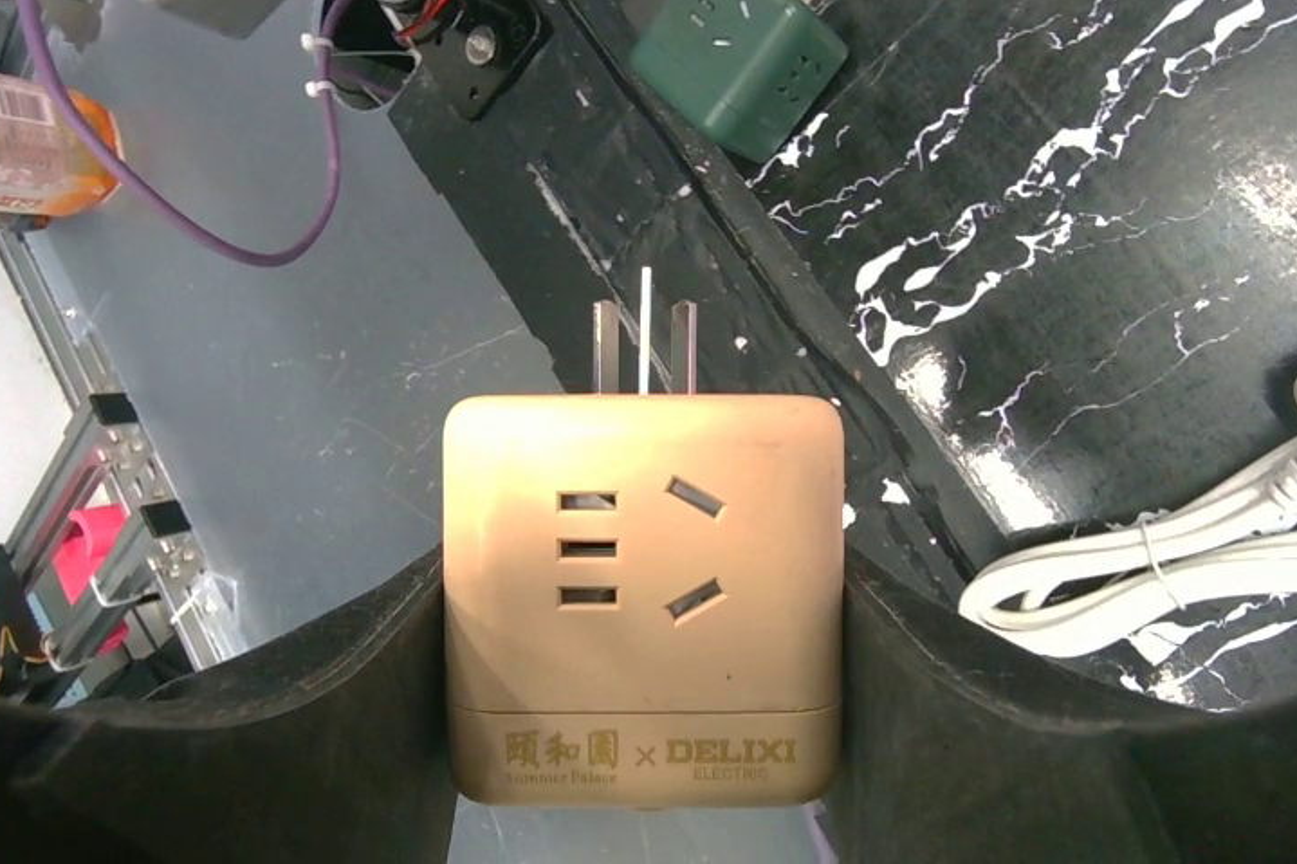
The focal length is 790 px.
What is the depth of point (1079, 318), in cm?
29.0
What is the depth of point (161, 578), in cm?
65.2
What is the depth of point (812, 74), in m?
0.306
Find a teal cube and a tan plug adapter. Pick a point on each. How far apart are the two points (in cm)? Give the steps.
Teal cube: pixel (736, 56), depth ≈ 28.7 cm
Tan plug adapter: pixel (641, 507), depth ≈ 10.5 cm
Gap across the image ≈ 15.3 cm
Depth gap = 28.7 - 10.5 = 18.2 cm
Total distance = sqrt(gap across the image^2 + depth gap^2) = sqrt(15.3^2 + 18.2^2) = 23.8 cm
